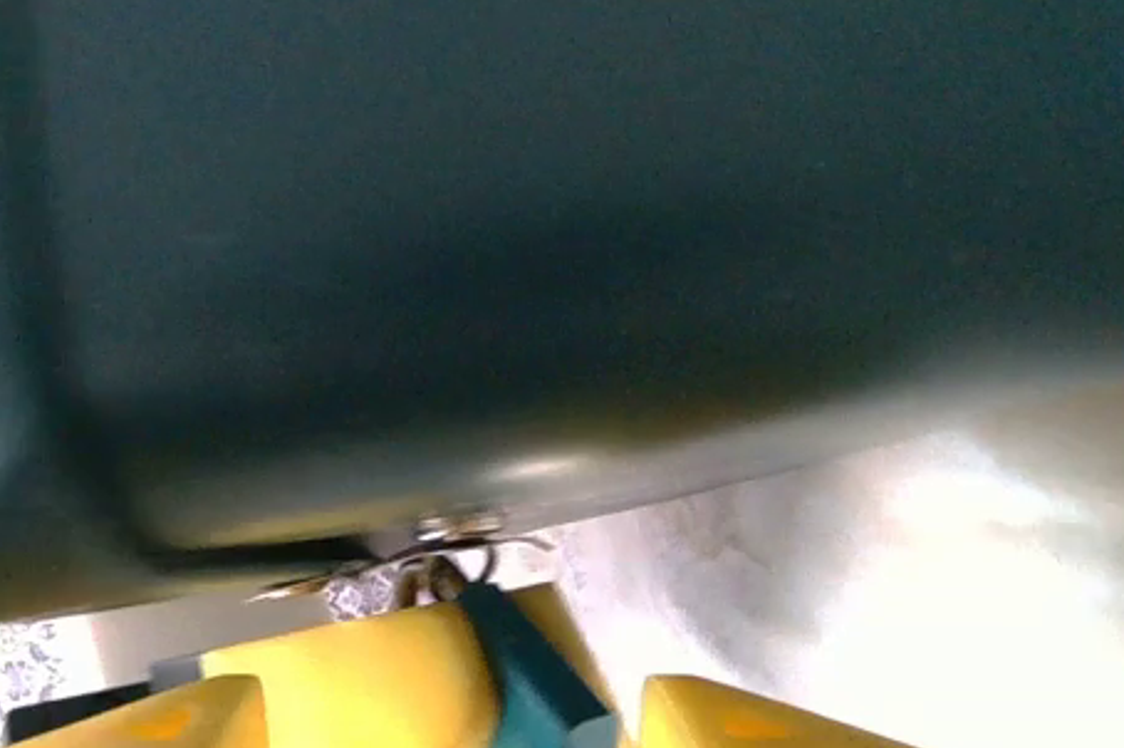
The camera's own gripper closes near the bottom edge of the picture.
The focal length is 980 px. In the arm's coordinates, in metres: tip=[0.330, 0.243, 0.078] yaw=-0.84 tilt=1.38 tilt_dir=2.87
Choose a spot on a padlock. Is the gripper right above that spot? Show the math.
Padlock: pixel (528, 721)
Spot straight below the gripper: (1082, 566)
Error right in the image ~ -0.001 m
Error up in the image ~ -0.013 m
Image right, in the arm's axes = (cos(yaw), sin(yaw)) = (cos(-0.84), sin(-0.84)) = (0.667, -0.745)
Image up, in the arm's axes = (-sin(yaw), cos(yaw)) = (0.745, 0.667)
Move = error right * image right + error up * image up = -0.001 * (0.667, -0.745) + (-0.013) * (0.745, 0.667) = (-0.010, -0.008) m
Goal = tip + move = (0.330, 0.243) + (-0.010, -0.008) = (0.320, 0.235) m
Distance to move = sqrt((-0.010)**2 + (-0.008)**2) = 0.013 m
Lined up (within 0.02 m)? 0.013 < 0.02, so yes
